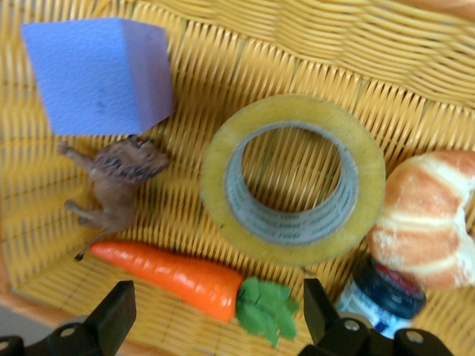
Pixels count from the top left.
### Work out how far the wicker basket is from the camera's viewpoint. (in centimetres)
That's 17.2 cm.

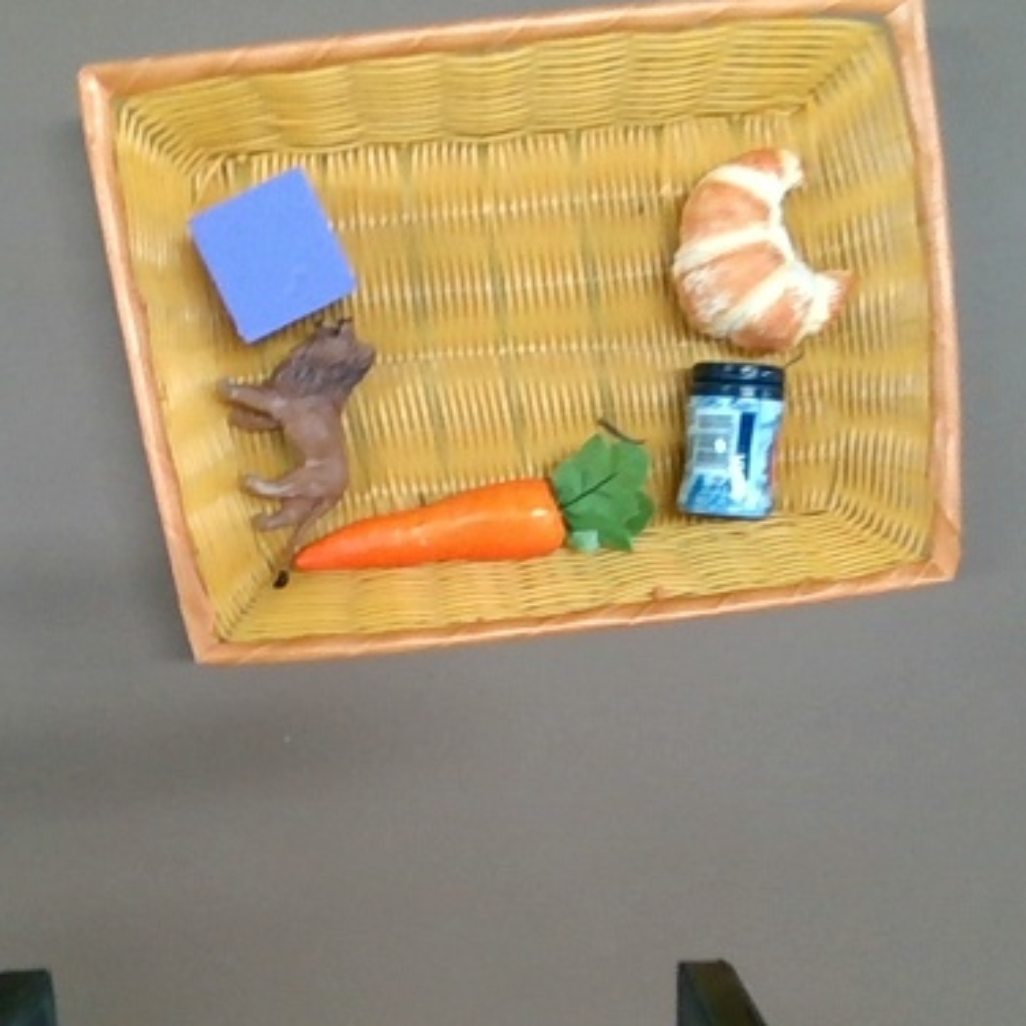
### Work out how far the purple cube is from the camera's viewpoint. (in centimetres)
That's 48.4 cm.

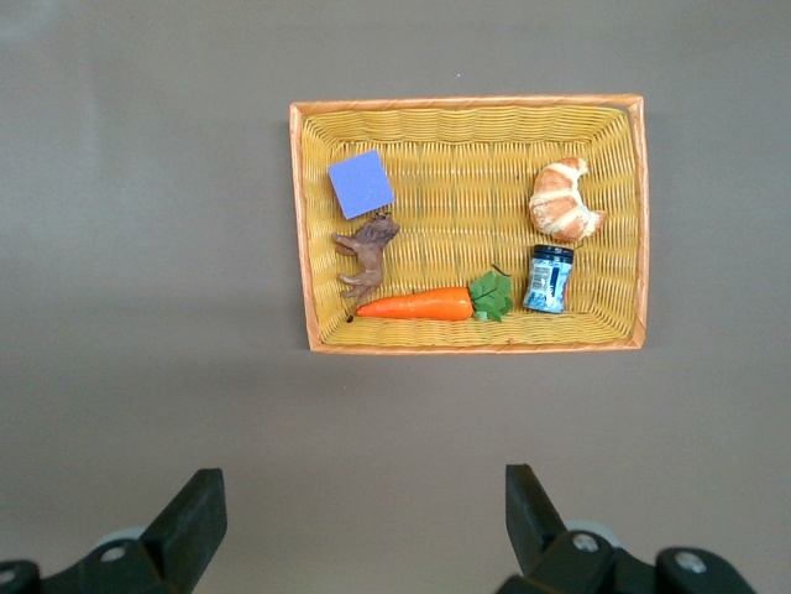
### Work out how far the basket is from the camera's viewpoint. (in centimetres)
That's 58.7 cm.

